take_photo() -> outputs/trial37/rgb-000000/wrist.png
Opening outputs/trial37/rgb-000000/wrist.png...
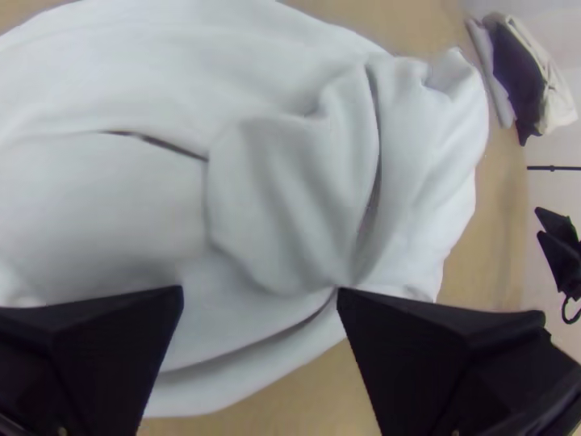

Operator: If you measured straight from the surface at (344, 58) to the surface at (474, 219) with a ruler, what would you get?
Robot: roughly 0.288 m
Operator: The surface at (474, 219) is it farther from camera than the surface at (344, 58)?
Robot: Yes
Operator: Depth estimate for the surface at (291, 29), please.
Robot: Maybe 0.162 m.
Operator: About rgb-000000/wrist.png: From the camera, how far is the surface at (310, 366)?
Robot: Its depth is about 0.204 m.
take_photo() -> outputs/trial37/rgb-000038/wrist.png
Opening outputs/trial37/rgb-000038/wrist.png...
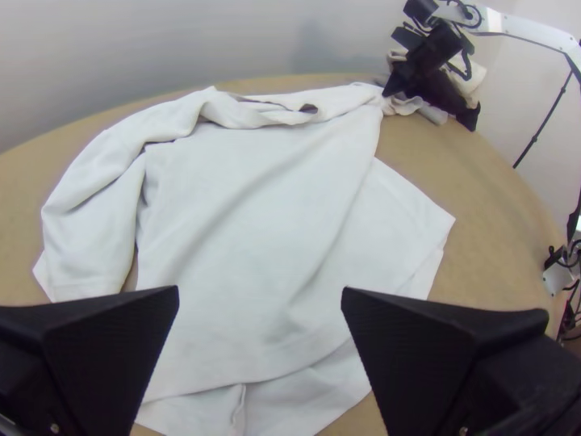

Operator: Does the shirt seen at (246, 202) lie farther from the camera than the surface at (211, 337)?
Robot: Yes
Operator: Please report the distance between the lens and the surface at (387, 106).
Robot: 0.522 m or so.
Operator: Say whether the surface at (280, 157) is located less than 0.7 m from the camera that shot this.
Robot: Yes
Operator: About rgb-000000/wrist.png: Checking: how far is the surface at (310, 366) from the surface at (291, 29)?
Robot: Around 0.255 m.
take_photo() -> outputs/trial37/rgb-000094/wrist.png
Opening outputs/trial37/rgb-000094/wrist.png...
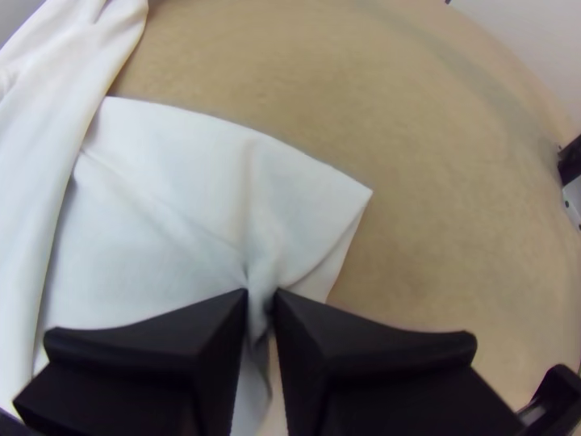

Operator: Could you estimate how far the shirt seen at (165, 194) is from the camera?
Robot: 0.124 m.
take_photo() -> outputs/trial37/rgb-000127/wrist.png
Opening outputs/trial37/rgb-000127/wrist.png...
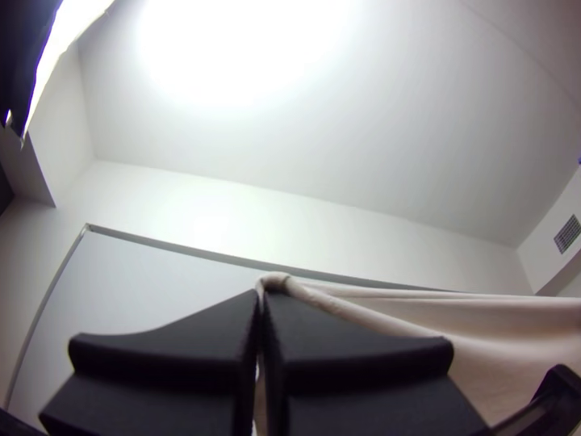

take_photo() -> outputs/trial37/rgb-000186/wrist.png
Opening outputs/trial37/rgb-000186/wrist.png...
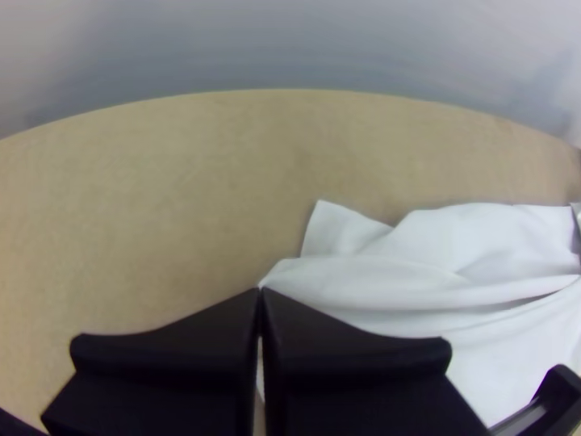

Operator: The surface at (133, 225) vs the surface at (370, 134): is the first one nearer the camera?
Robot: Yes
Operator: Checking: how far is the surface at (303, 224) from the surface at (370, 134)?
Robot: I'd say 0.096 m.
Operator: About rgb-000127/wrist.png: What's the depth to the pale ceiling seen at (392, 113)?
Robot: It's about 0.919 m away.
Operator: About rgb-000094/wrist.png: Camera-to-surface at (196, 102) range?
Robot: I'd say 0.148 m.
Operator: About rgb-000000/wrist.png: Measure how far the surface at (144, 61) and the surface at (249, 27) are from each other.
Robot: That's roughly 0.072 m.
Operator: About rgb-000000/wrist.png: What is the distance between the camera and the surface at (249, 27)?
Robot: About 0.149 m from the camera.
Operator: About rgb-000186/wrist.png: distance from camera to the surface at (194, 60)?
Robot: About 0.281 m from the camera.
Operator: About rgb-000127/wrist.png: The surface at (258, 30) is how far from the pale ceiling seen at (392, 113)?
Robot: About 0.545 m, straight-line.
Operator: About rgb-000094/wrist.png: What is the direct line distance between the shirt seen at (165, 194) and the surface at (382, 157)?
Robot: Roughly 0.119 m in a straight line.
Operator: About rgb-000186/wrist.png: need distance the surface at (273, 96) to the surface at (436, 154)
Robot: Around 0.145 m, point to point.
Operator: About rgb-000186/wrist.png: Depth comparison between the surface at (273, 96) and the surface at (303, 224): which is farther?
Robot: The surface at (273, 96) is deeper.
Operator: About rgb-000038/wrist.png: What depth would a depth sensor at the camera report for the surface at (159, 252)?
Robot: The surface at (159, 252) sits about 0.241 m away.
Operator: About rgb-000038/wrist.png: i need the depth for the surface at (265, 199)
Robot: That's 0.308 m.
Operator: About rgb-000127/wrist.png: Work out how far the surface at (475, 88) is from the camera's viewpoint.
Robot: Close to 0.788 m.
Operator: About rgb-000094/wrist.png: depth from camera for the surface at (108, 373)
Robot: Looks like 0.035 m.
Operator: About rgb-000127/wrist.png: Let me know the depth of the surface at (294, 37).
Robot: That's 0.764 m.
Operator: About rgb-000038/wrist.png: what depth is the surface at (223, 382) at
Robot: Looks like 0.196 m.
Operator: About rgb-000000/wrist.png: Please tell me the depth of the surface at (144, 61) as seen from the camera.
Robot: 0.120 m or so.
